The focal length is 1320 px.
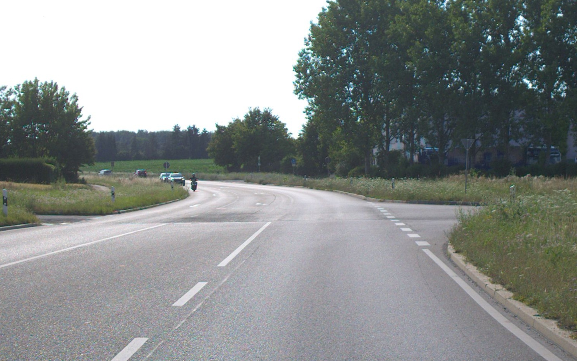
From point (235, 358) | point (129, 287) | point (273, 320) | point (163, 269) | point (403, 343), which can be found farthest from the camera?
point (163, 269)

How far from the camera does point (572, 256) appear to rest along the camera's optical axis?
17.8m

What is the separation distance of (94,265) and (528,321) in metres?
9.49

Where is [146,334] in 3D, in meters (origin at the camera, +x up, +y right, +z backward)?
(-1.43, -1.33, -12.37)

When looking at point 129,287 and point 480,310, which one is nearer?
point 480,310

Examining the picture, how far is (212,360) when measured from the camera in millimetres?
10759

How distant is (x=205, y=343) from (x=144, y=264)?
386 inches

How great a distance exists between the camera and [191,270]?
20297 millimetres

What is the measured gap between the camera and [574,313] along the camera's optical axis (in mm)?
12818

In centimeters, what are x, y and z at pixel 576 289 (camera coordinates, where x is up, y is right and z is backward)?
(-119, 316, -1457)

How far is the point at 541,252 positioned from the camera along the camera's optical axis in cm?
1962

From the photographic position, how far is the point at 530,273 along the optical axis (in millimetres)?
16228

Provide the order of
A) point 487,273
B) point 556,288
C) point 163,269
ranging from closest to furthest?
point 556,288 → point 487,273 → point 163,269

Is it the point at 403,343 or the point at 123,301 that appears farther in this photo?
the point at 123,301

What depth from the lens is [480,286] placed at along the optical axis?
17731mm

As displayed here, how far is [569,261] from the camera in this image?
57.9 ft

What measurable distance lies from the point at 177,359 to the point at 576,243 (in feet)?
33.8

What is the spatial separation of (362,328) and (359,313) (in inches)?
55.1

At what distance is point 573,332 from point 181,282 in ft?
24.2

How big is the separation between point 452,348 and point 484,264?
8.73 meters

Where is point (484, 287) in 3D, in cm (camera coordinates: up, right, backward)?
(-142, 263, -1778)

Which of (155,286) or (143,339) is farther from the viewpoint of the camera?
(155,286)

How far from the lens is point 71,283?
17.8m
